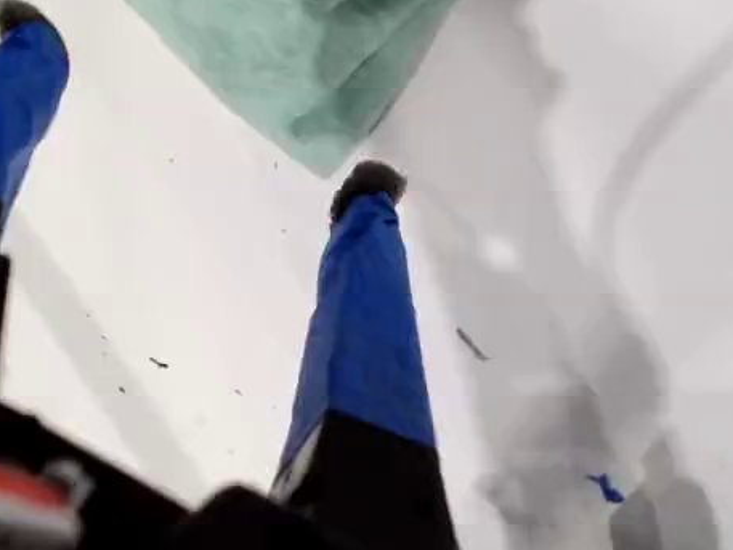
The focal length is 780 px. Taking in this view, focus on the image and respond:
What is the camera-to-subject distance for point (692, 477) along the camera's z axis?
0.280 metres

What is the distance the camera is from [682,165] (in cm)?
24.5

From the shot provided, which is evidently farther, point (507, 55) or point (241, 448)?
point (241, 448)

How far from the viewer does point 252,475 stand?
366 millimetres

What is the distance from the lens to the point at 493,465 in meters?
0.312

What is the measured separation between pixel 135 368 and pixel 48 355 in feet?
0.186

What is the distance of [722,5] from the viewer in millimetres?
224

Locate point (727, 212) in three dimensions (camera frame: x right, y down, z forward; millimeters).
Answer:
(110, -19, 245)

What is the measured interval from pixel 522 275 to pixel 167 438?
19.8 cm

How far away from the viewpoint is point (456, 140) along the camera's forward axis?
0.879 ft

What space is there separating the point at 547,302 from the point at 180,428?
0.190m

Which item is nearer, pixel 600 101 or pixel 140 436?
pixel 600 101

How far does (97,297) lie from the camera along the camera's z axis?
1.214 ft

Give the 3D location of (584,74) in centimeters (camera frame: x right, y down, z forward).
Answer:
(6.8, -6.2, 24.5)

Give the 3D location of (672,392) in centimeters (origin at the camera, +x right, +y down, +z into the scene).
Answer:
(10.3, 3.9, 27.2)

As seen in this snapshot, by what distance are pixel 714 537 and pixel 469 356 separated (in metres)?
0.103

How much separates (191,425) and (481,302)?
0.527 feet

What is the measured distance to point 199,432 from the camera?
1.209 ft

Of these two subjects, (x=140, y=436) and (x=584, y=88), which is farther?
(x=140, y=436)

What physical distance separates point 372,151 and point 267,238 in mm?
62

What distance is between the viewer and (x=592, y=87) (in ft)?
0.807
